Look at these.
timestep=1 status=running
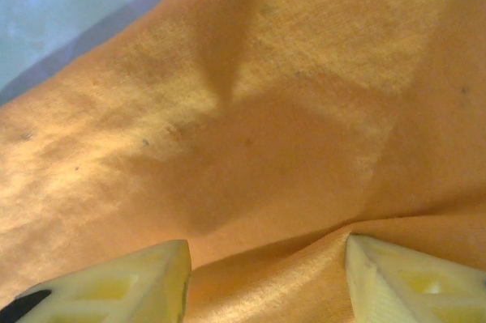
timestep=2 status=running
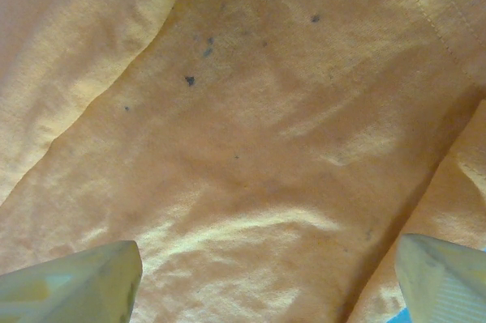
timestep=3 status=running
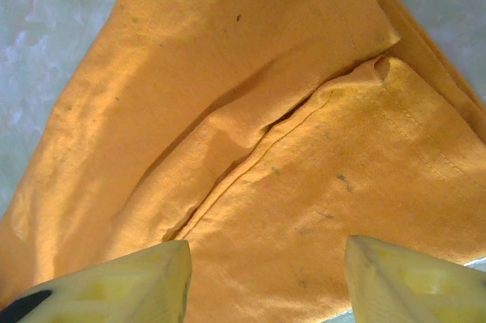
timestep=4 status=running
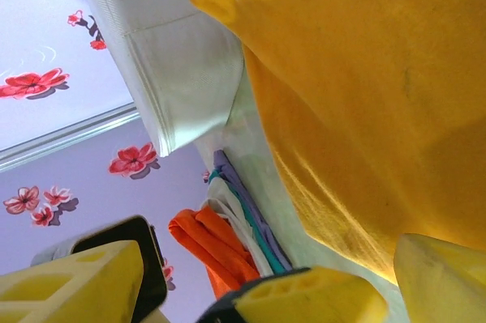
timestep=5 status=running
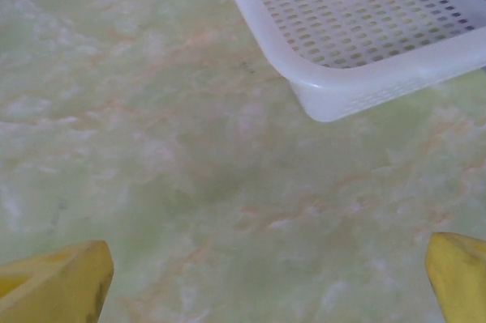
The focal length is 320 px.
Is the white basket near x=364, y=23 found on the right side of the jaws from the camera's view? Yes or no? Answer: Yes
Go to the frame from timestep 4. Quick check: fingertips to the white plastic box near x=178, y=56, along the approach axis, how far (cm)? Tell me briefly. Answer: About 17.1 centimeters.
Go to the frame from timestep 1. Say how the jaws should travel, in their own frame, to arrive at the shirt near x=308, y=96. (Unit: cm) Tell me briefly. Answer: 1.1 centimeters to the right, 4.4 centimeters up and 1.2 centimeters forward.
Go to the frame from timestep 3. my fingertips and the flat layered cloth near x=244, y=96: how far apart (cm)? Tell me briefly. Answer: About 7.7 centimeters.
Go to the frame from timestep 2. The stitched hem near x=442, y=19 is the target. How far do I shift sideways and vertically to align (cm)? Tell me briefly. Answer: It needs 5.7 centimeters to the right and 6.2 centimeters up.
